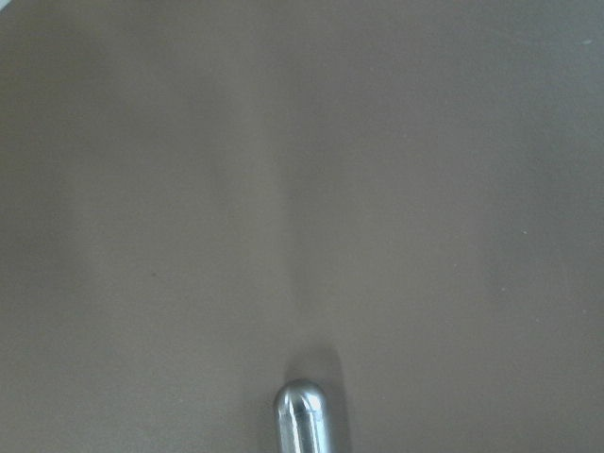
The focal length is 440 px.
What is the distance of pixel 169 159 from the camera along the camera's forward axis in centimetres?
19.6

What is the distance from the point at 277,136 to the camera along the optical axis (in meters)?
0.19

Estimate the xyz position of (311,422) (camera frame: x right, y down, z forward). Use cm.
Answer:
(0.4, 8.7, 19.8)

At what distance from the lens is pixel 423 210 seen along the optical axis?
0.20m

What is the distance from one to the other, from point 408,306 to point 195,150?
11.9cm

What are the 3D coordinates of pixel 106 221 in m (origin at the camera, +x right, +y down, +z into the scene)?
(-0.089, -0.004, 0.200)

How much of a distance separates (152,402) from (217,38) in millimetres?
170

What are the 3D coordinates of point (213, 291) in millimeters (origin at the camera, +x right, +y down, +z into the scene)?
(-41, 29, 202)

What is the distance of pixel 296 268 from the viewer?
0.657 feet

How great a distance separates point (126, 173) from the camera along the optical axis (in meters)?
0.20

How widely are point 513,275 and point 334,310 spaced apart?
8.3 cm

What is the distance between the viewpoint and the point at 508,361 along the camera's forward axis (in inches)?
7.97

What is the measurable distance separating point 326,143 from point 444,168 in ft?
0.17

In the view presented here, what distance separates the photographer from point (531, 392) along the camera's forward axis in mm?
204

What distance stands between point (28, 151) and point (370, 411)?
0.20 meters

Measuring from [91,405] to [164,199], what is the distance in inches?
4.15

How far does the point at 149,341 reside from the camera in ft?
0.67

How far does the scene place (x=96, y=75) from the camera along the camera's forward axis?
0.635ft
